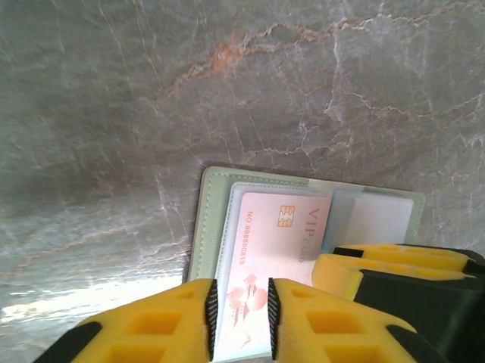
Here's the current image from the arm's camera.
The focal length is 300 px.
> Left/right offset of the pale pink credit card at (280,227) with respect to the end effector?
For the pale pink credit card at (280,227): 2.0 centimeters to the right.
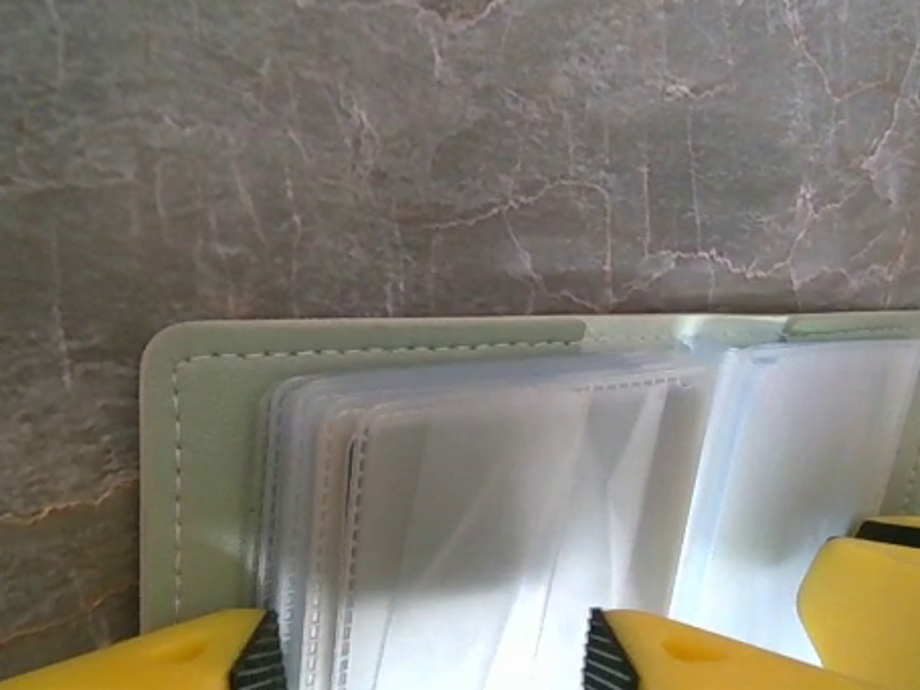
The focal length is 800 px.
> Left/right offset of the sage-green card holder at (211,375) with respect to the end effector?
For the sage-green card holder at (211,375): 2.4 centimeters to the left.
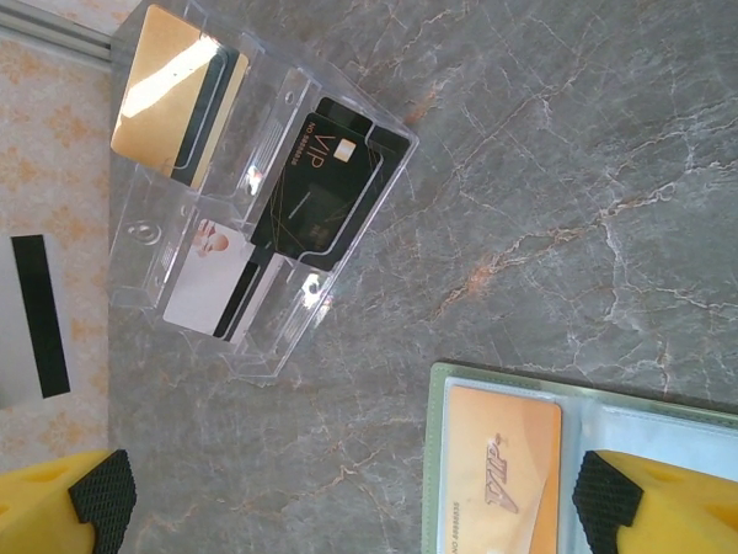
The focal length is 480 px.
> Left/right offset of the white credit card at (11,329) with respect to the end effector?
For the white credit card at (11,329): 16.0 centimeters to the left.
